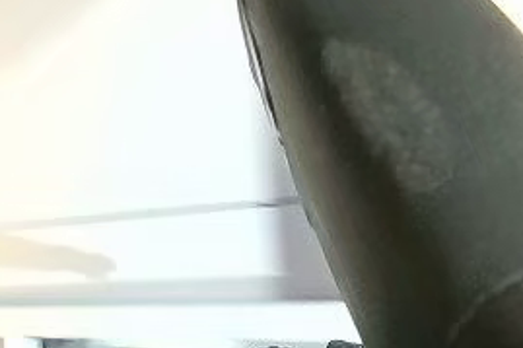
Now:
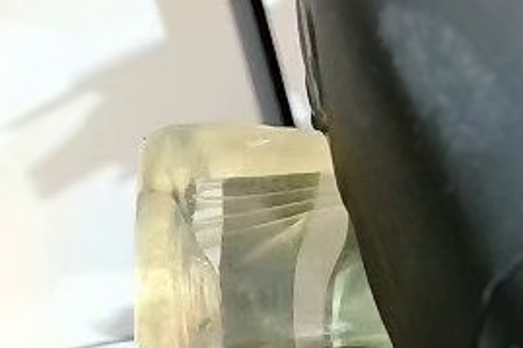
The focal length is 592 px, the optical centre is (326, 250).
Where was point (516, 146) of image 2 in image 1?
moved
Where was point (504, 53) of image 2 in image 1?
moved
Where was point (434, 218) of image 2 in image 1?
on the gripper
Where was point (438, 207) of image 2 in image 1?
on the gripper
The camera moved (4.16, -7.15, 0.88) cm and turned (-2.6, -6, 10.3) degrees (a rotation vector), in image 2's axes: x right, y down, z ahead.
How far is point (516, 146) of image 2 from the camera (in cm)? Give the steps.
Same point in image 1: it moved, so can't triangulate
Estimated depth ~ 5.7 cm
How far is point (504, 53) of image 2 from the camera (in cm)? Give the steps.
Same point in image 1: it moved, so can't triangulate
Estimated depth ~ 6.2 cm
